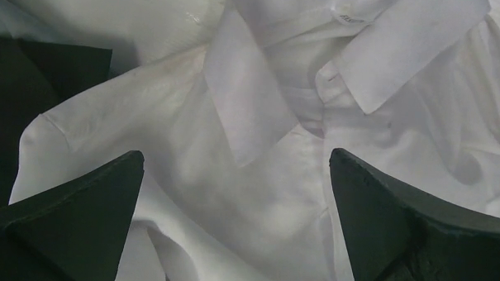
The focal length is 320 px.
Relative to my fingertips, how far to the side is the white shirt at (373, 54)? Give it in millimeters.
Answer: right 92 mm
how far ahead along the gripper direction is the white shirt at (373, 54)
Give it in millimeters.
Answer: about 91 mm
